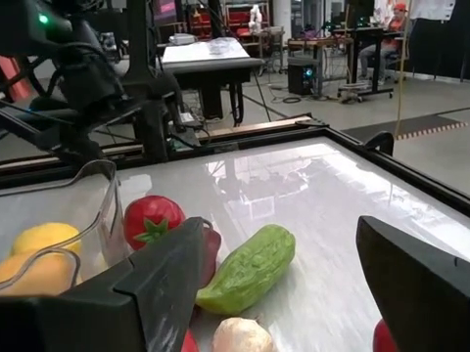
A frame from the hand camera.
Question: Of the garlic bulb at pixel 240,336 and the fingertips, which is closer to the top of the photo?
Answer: the fingertips

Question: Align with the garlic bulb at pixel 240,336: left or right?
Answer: left

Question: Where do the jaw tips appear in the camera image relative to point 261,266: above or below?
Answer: above

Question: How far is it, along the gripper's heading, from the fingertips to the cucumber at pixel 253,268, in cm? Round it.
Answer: 13

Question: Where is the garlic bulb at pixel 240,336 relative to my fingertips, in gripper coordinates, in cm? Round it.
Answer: 2 left; 11 down; 6 forward

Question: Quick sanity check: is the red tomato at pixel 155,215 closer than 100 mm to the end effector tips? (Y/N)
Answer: N

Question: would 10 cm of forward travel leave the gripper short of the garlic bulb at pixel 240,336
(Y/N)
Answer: N

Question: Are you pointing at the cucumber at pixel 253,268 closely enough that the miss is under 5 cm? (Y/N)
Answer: N

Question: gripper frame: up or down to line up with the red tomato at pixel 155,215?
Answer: down

